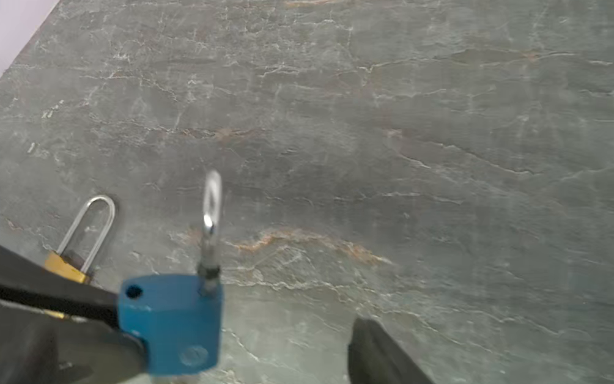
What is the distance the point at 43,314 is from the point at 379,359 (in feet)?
0.362

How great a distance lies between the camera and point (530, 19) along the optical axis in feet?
1.299

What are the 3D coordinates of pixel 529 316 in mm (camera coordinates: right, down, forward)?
(133, 68, 323)

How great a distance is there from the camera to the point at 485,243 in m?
0.341

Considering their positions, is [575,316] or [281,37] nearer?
[575,316]

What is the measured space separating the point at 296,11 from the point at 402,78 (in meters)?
0.142

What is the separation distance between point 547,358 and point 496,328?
0.027 metres

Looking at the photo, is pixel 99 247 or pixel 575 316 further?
pixel 99 247

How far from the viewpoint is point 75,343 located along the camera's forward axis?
0.446 ft

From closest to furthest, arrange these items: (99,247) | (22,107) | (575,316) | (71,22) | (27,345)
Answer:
(27,345) → (575,316) → (99,247) → (22,107) → (71,22)

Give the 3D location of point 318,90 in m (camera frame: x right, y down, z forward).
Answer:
(0.010, -0.095, 0.411)

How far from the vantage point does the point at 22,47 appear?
0.583 m

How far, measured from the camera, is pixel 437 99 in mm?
385

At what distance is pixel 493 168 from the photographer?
14.08 inches

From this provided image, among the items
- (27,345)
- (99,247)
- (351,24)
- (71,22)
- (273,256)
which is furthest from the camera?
(71,22)

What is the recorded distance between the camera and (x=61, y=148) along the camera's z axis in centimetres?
45.3

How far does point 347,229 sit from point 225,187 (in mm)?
114

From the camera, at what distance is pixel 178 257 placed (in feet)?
1.237

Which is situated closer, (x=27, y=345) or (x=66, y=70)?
(x=27, y=345)

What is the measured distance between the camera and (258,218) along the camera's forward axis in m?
0.376

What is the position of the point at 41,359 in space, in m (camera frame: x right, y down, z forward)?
(-0.060, 0.036, 0.090)

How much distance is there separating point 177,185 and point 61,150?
17.9 centimetres

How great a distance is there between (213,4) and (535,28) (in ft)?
1.084
